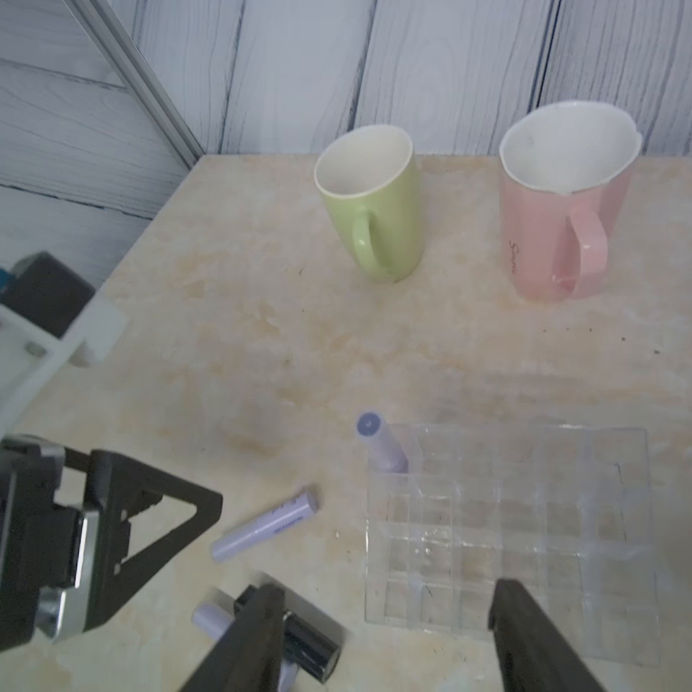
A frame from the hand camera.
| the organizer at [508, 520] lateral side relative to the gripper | right |
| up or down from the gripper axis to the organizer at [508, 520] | down |
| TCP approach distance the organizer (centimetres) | 12.2 |
